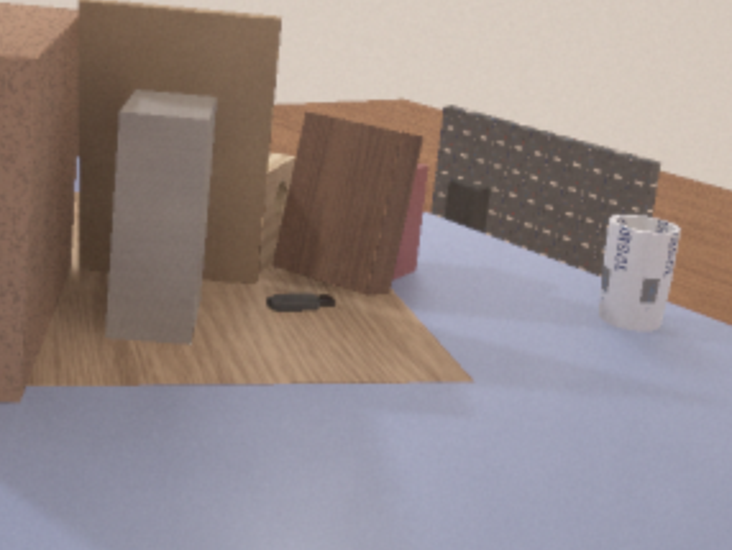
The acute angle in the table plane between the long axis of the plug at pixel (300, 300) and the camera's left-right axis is 26°.
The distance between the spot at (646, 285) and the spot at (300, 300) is 0.23 m.
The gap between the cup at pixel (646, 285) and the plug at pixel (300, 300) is 0.18 m.
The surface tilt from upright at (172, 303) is 0°.
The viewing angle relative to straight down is 73°.
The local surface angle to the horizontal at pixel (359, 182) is 78°.
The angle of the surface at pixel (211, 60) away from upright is 18°.
